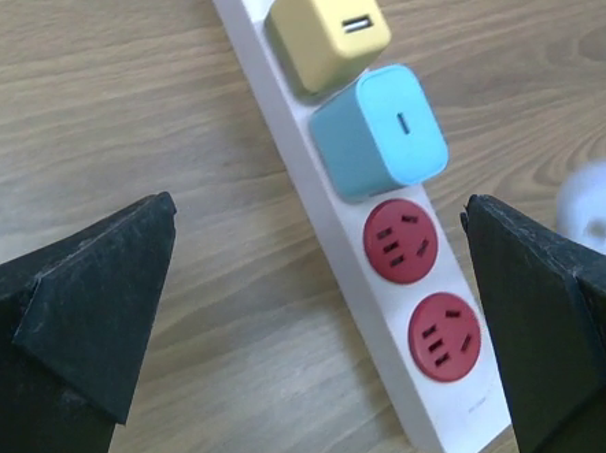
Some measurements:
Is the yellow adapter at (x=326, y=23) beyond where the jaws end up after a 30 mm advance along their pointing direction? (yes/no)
yes

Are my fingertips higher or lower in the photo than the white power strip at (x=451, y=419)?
higher

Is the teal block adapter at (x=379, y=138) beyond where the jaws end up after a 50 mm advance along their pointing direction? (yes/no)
no

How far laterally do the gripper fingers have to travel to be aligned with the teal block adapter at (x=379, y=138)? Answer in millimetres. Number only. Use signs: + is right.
+19

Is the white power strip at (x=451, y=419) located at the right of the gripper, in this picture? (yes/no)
yes

